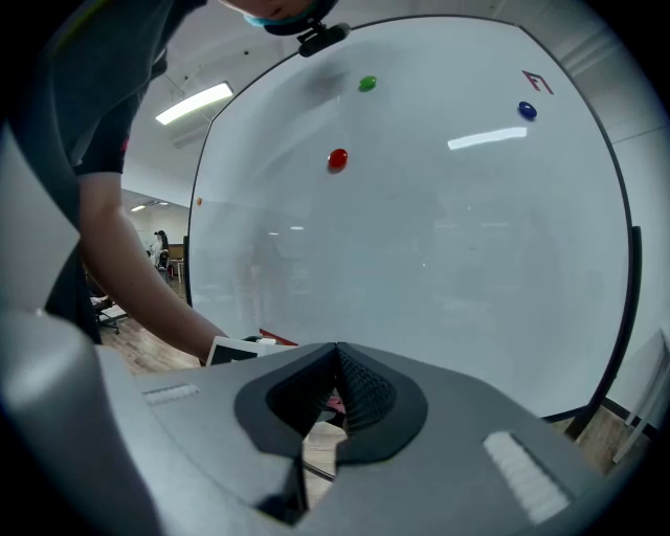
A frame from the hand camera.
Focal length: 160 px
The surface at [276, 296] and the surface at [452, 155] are 32 cm apart.
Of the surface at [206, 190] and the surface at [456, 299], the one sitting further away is the surface at [206, 190].
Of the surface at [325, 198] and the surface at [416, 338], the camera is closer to the surface at [416, 338].
